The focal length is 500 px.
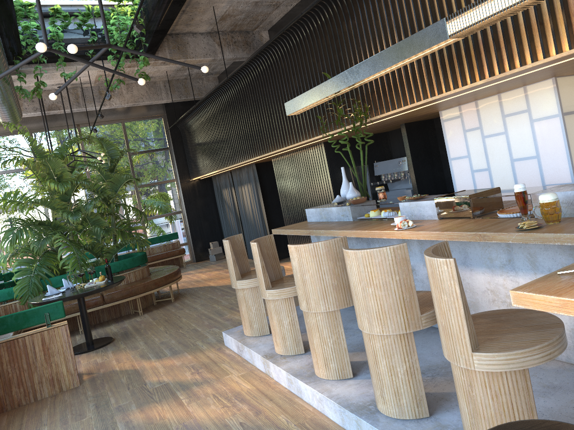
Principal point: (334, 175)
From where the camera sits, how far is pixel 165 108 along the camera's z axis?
12.3 meters

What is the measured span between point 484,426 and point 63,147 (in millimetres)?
8658

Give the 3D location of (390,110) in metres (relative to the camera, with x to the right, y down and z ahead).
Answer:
(0.59, -0.68, 5.17)

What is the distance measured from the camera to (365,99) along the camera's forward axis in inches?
217

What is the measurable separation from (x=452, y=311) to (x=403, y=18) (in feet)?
10.8

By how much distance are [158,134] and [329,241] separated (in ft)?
33.3

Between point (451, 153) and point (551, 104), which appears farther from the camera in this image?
point (451, 153)

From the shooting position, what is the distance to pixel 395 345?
2.74m

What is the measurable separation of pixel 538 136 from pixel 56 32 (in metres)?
6.72

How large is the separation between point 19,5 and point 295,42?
3.87 meters

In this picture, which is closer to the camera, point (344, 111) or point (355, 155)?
point (344, 111)

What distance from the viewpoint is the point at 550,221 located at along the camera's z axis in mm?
2743

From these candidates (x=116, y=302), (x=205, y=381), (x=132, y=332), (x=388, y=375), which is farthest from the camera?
(x=116, y=302)

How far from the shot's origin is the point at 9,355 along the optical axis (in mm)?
4597

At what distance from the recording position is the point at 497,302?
136 inches

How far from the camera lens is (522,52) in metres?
3.66

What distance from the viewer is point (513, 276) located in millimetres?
3294

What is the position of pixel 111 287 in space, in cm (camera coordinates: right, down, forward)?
(-273, 137, 609)

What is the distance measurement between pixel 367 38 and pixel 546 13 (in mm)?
2105

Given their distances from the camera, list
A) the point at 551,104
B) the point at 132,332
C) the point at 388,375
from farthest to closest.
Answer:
the point at 132,332, the point at 551,104, the point at 388,375

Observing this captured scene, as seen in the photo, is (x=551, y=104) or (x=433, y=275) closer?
(x=433, y=275)

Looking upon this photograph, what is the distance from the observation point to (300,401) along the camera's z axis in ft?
11.7

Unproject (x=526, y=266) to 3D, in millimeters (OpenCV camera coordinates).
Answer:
(1228, 587, 3188)
